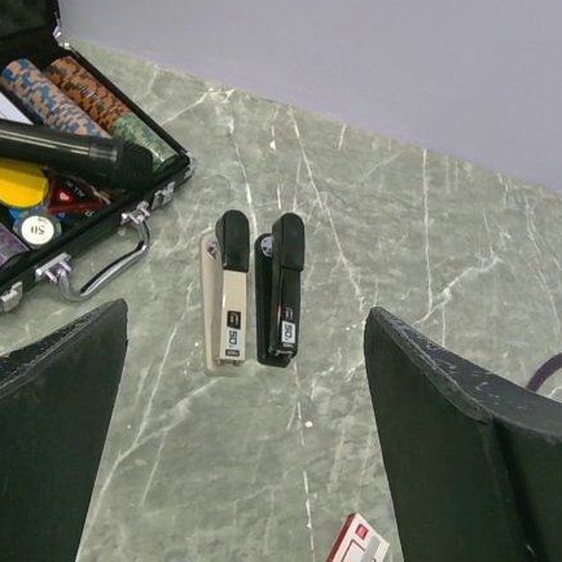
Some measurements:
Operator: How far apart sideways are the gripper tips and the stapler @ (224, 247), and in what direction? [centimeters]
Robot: 3.4 centimeters left
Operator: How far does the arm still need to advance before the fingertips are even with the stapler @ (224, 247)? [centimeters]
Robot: 22.1 centimeters
